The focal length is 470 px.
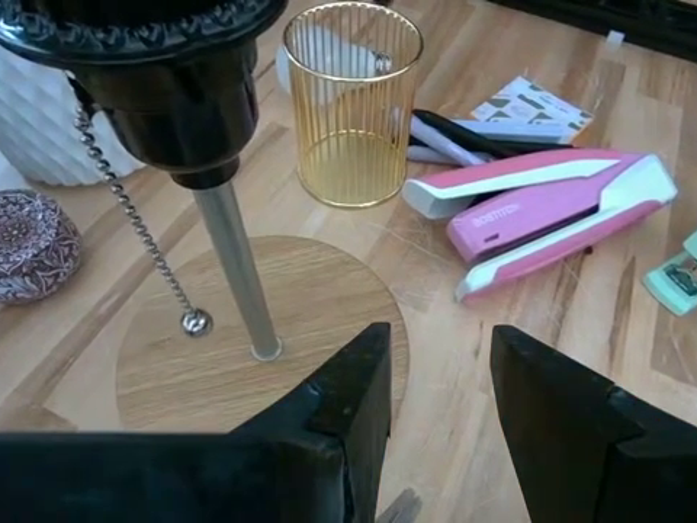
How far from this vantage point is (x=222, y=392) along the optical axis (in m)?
0.236

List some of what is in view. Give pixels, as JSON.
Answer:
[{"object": "lamp stand", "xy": [209, 218]}]

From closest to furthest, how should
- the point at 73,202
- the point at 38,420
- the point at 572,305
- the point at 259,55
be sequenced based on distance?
the point at 38,420 → the point at 572,305 → the point at 73,202 → the point at 259,55

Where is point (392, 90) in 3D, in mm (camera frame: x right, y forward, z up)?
(25, 262, 96)

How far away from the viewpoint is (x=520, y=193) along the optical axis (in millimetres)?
287

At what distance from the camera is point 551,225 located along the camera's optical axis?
28.3 cm

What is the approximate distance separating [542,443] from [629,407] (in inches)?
0.63

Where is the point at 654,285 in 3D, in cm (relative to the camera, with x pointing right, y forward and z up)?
(20.1, 29.1, -1.6)

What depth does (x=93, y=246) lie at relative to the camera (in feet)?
1.016

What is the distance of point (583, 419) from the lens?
0.060m

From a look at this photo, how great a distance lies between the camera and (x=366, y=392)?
0.074 metres

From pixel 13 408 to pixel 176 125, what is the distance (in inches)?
9.02

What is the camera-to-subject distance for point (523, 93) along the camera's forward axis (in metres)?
0.404

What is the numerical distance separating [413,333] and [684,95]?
369 mm

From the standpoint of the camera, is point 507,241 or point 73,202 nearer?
point 507,241

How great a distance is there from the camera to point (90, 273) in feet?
0.977

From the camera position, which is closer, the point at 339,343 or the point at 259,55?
the point at 339,343

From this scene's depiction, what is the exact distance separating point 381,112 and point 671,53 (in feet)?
1.243
